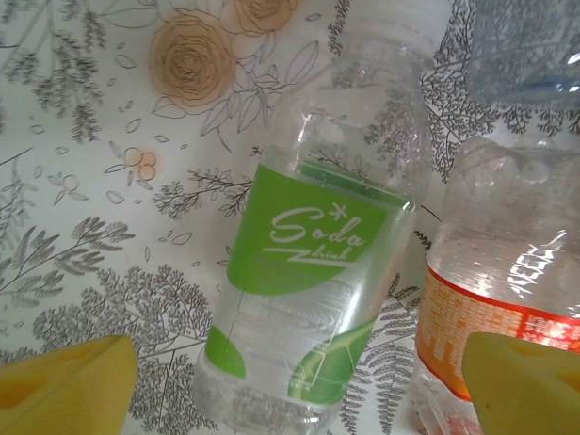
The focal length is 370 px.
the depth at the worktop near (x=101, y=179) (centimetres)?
roughly 17.9 centimetres
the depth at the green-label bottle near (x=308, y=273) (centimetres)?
roughly 11.4 centimetres
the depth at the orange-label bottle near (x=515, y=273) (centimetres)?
roughly 11.3 centimetres
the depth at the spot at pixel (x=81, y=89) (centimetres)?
roughly 17.0 centimetres
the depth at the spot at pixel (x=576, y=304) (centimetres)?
roughly 10.8 centimetres
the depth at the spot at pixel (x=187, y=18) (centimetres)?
roughly 15.7 centimetres
